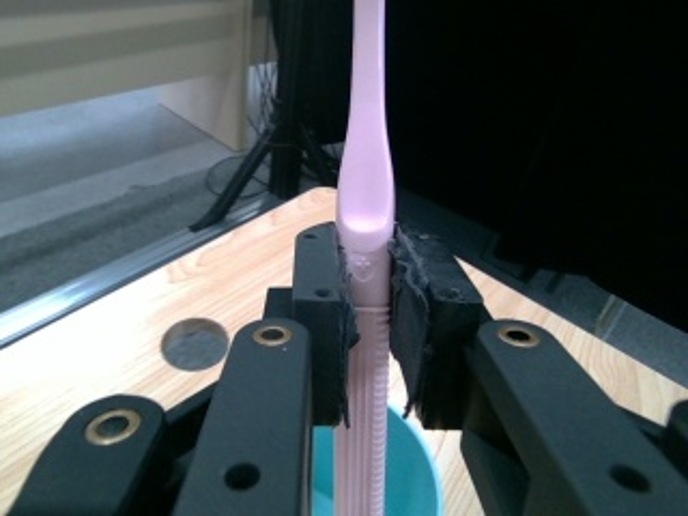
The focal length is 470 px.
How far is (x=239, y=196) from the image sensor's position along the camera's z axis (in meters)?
1.695

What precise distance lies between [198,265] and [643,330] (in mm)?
1590

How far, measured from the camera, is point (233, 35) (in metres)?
1.647

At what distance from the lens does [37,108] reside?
1288mm

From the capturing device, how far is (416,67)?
1137mm

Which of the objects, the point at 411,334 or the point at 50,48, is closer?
the point at 411,334

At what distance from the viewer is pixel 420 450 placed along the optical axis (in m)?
0.206

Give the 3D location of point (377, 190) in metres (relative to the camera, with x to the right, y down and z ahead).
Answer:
(0.007, -0.014, 0.096)

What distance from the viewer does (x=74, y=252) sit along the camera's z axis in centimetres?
132.3

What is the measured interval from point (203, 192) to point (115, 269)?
482mm

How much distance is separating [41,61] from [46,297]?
0.652m

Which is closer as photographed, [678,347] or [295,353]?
[295,353]

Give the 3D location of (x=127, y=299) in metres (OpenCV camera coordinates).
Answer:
(-0.174, 0.034, 0.367)

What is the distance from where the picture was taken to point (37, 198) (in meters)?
1.481

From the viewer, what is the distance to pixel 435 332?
79mm

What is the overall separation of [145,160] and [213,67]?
44.6 cm

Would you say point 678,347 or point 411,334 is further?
point 678,347

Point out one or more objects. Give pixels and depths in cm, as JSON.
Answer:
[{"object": "toothbrush", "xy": [364, 194], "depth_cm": 9.6}]
